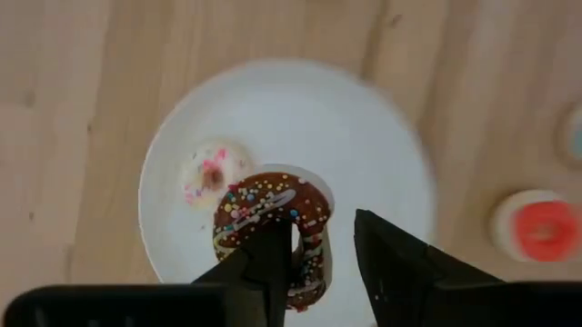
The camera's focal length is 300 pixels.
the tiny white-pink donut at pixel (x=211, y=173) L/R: Left
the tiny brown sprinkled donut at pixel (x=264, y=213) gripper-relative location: Left by 0.019 metres, up by 0.010 metres, back by 0.015 metres
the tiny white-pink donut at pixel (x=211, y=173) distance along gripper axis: 0.094 metres
